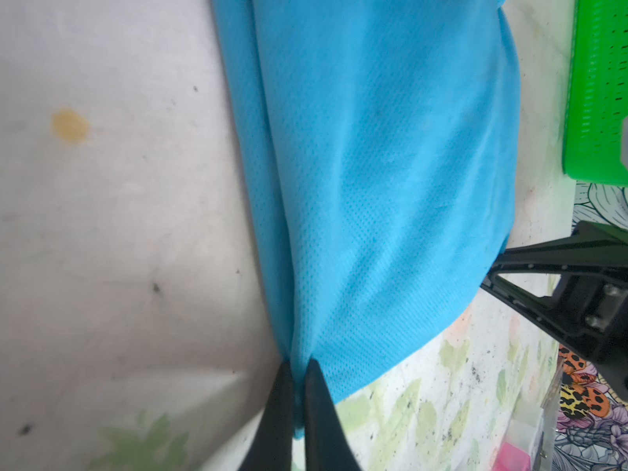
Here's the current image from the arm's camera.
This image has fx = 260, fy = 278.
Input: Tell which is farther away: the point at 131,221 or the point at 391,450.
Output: the point at 391,450
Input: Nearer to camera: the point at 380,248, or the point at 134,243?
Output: the point at 134,243
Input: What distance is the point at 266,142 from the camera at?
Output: 0.077 m
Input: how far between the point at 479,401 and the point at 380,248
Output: 0.240 m
